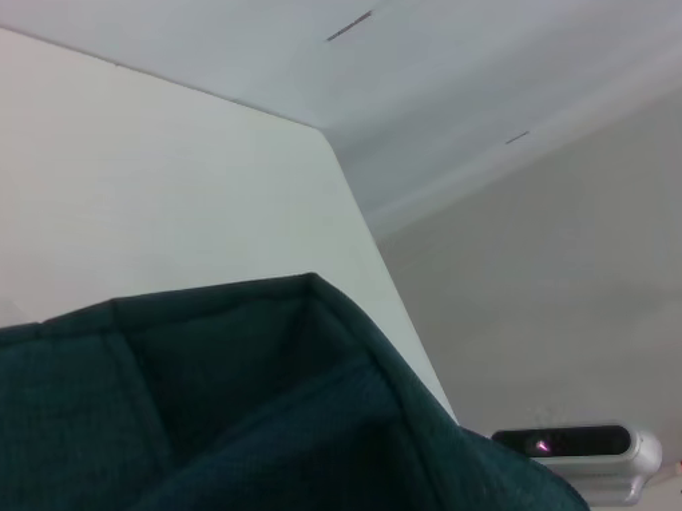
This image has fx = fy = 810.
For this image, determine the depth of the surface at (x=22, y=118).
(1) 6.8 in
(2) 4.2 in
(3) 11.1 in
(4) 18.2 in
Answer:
(4) 18.2 in
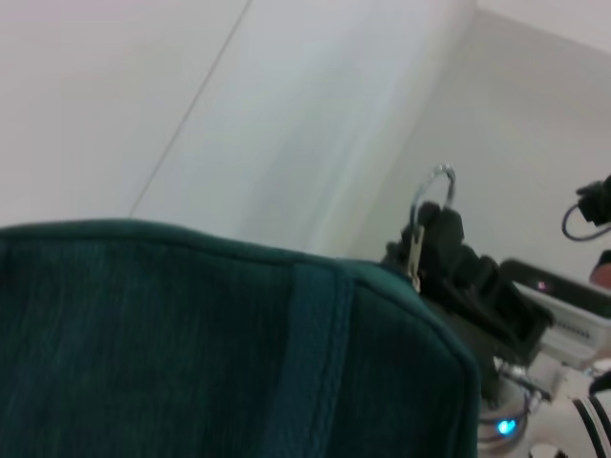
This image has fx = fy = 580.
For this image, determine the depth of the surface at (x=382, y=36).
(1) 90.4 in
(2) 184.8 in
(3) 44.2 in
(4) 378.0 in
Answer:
(3) 44.2 in
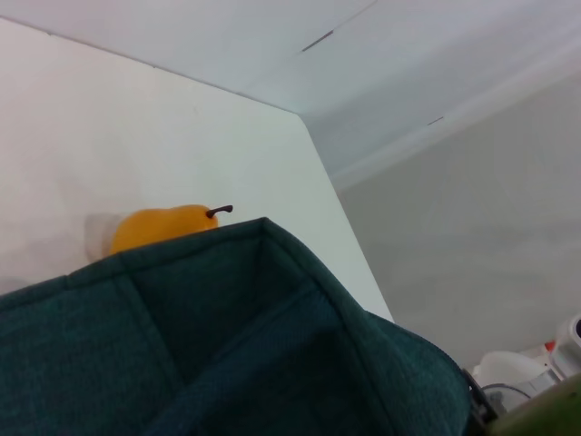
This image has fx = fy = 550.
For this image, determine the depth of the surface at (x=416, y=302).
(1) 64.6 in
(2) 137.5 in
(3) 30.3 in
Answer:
(1) 64.6 in
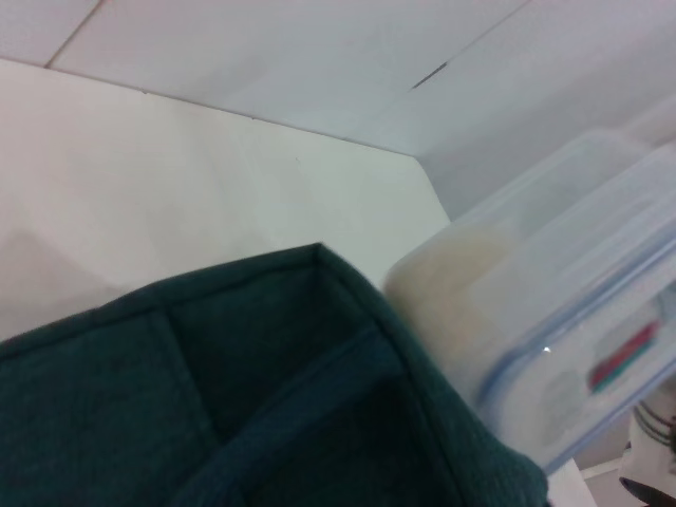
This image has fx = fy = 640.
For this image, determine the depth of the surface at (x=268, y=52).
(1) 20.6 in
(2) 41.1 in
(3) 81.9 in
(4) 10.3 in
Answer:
(1) 20.6 in
